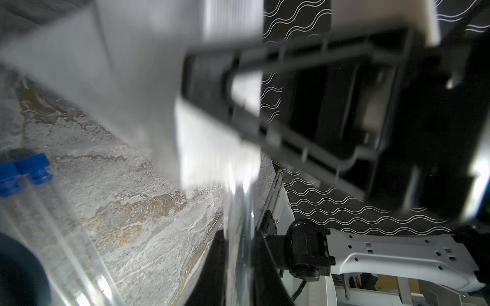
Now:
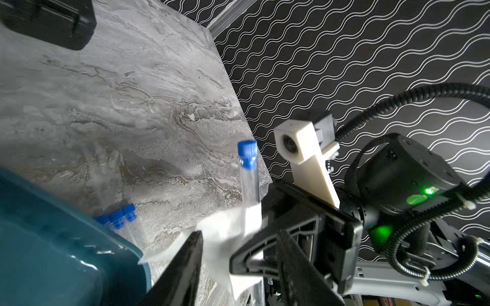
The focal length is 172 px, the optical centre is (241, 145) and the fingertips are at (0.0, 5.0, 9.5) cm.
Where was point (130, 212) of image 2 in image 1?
[38, 168]
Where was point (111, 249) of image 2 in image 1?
out of view
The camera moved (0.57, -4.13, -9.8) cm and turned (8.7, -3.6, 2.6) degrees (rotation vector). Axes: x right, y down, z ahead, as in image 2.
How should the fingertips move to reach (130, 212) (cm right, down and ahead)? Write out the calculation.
Match in image 1: (38, 168)
Lens distortion: small
Corrected for the turn = (38, 168) rotated by (-8.7, 3.6, -2.6) degrees = (57, 202)
Parallax in x = 57 - 130 = -73 px
Pixels from centre = 57 - 241 = -184 px
Depth = (focal length * move right - pixels from centre * move ahead) / parallax = (172 * 0.57 - (-184) * (-9.8)) / (-73) = (98.04 - 1803.2) / (-73) = -1705.16 / (-73) = 23.4 cm
Right of the camera ~ -15.1 cm
Down from the camera ~ 8.5 cm
Offset = (right, down, depth) - fingertips = (-15.1, 8.5, 23.4) - (0.0, 5.0, 9.5) = (-15.1, 3.5, 13.9) cm
Would the fingertips close on that exact spot? no
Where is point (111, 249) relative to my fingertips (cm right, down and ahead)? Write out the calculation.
Match in image 1: out of view, so can't triangulate
Estimated depth ~ 18.1 cm
Right of the camera ~ -13.7 cm
Down from the camera ~ 10.3 cm
Offset = (right, down, depth) - fingertips = (-13.7, 10.3, 18.1) - (0.0, 5.0, 9.5) = (-13.7, 5.3, 8.6) cm
Would the fingertips close on that exact spot? no
